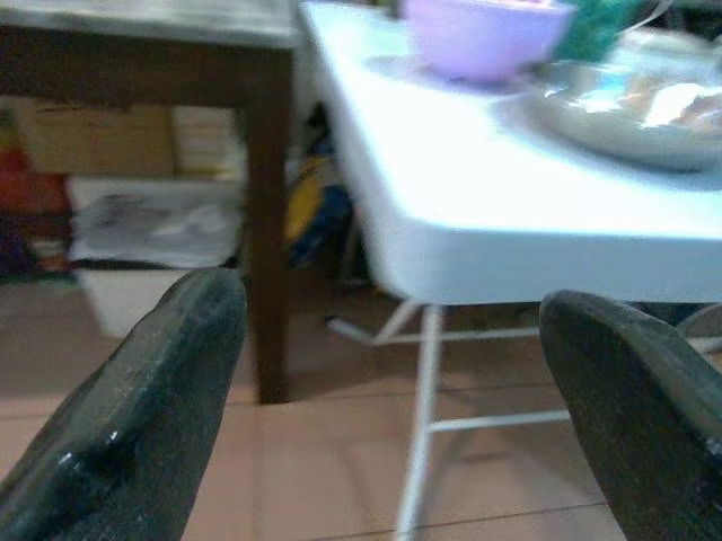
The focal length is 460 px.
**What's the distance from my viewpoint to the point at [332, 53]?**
about 448 mm

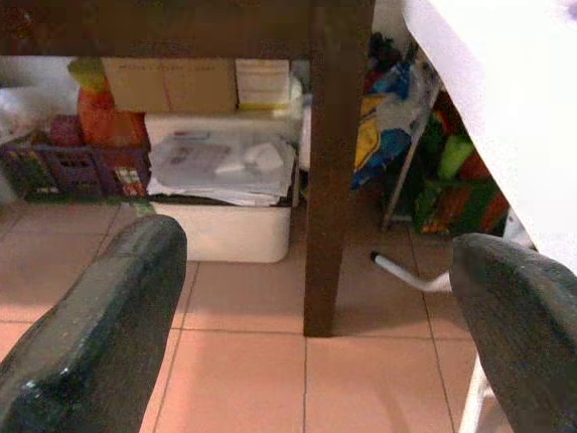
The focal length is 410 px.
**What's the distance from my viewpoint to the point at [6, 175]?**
about 1170 mm

